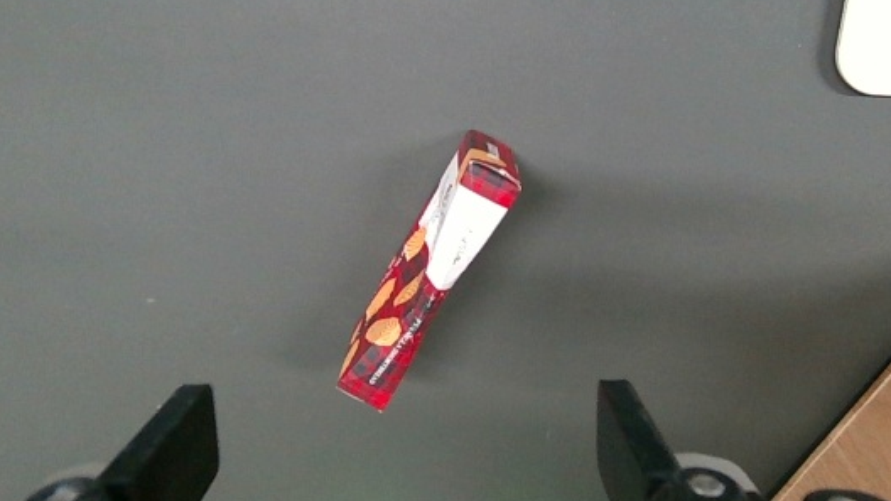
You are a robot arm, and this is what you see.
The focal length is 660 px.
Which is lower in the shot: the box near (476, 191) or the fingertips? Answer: the fingertips
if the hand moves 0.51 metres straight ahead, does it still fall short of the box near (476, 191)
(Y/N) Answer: N
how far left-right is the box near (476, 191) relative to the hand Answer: 32 millimetres right
